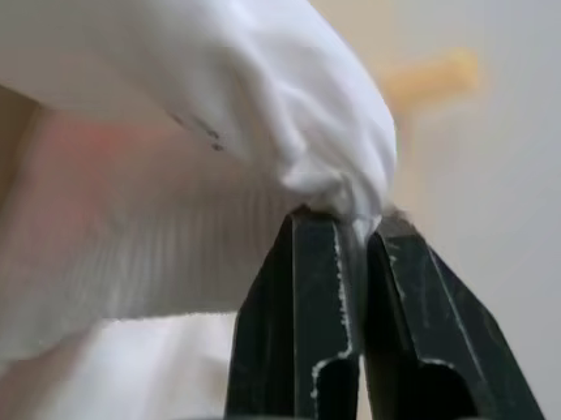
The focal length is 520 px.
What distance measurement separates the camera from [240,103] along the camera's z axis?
7.7 centimetres

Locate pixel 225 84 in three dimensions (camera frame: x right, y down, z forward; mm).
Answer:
(-8, -19, 76)

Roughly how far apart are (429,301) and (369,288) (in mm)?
11

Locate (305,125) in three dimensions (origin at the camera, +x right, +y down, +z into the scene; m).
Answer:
(0.004, -0.013, 0.078)

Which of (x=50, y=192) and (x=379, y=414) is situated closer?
(x=379, y=414)

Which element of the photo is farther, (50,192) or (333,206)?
(50,192)

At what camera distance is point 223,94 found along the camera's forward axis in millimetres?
77

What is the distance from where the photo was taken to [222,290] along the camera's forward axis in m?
0.104

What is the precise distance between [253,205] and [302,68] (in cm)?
3.1

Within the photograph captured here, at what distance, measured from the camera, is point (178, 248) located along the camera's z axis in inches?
4.33

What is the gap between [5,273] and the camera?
0.172m

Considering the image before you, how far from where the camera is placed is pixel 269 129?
0.077 m

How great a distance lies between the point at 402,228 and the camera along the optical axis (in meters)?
0.078

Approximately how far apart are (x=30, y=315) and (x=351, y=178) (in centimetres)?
12.9

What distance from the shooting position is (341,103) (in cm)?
7.9

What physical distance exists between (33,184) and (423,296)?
0.497ft
